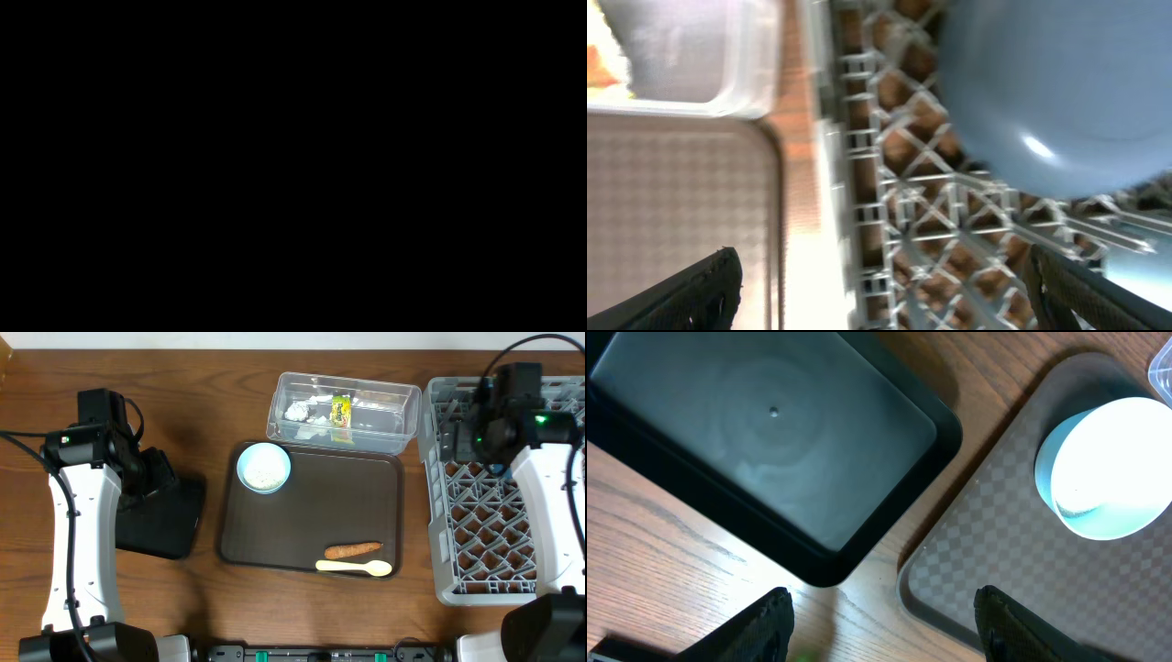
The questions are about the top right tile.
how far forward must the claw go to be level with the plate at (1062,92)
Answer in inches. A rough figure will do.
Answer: 4 in.
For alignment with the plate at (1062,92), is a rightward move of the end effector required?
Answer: Yep.
